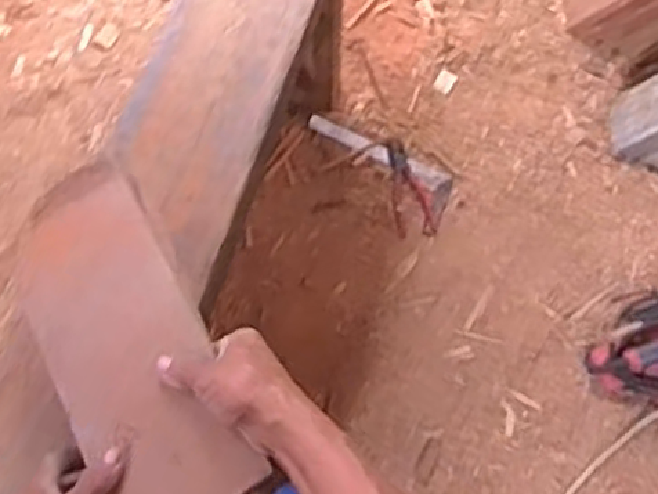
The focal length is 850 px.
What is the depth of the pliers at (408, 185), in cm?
165.6
